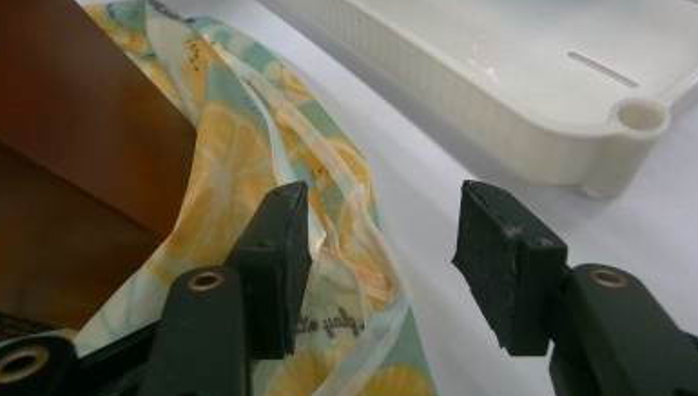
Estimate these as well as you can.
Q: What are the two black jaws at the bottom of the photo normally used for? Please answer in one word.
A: Gripping
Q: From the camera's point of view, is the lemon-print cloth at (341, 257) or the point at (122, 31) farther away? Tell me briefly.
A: The point at (122, 31), it's more distant.
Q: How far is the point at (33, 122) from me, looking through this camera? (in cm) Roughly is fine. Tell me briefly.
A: Maybe 7 centimeters.
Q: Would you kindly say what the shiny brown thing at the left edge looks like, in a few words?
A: A brown, wood-like surface
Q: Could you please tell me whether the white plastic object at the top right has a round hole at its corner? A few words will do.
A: Yes, it does.
